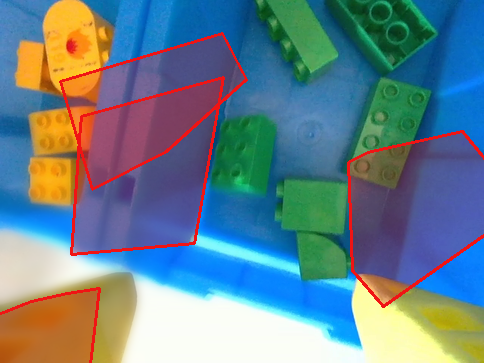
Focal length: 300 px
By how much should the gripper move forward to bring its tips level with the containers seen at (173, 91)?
6 cm
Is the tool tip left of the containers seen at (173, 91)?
no
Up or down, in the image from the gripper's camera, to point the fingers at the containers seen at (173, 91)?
up
